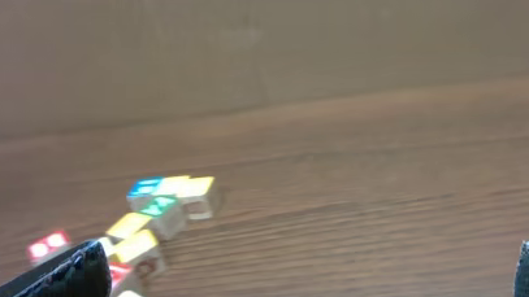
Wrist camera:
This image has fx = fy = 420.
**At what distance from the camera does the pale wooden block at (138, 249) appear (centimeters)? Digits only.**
35.9

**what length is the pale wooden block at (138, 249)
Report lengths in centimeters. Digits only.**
3.8

